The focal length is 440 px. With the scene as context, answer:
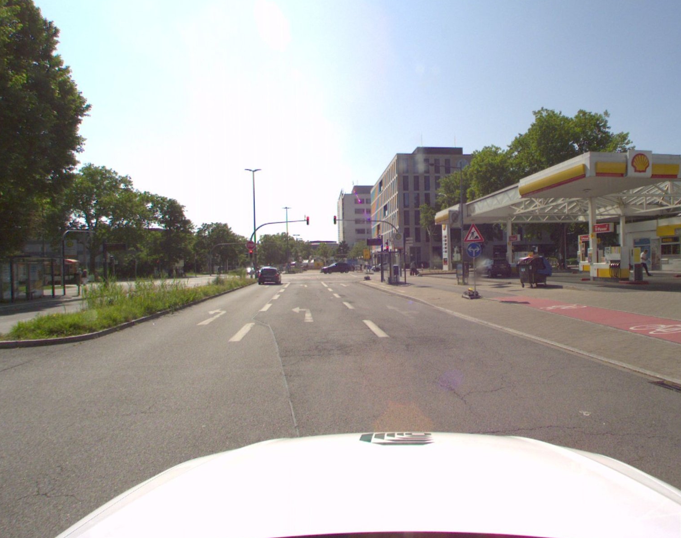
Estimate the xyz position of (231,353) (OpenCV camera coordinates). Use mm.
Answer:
(-1864, 1458, 7958)

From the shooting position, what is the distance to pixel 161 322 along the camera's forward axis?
504 inches

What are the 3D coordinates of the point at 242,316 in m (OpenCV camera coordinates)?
(-2.94, 1.45, 14.02)

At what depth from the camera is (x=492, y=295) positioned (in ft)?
58.6

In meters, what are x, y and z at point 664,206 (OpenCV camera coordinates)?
(29.05, -5.54, 36.08)

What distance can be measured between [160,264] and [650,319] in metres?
83.9

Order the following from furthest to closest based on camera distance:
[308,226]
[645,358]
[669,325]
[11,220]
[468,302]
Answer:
[308,226], [11,220], [468,302], [669,325], [645,358]

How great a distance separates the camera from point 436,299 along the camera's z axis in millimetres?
17907

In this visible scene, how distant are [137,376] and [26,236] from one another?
37.4m

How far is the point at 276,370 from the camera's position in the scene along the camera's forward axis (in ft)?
21.4

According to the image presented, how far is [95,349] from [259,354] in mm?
3257

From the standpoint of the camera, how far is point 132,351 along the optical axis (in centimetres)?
838

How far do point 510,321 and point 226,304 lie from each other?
1208 centimetres

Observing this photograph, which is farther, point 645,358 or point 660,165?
point 660,165

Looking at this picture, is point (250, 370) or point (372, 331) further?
point (372, 331)

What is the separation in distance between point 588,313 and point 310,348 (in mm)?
7904

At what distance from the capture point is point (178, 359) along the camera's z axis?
297 inches

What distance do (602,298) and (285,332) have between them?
1083 centimetres

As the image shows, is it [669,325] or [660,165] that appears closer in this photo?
[669,325]

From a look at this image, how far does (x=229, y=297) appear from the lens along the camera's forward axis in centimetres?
2355

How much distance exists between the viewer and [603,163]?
1795 centimetres

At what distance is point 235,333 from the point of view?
10.3 meters

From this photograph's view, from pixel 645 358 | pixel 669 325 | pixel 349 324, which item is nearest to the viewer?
pixel 645 358
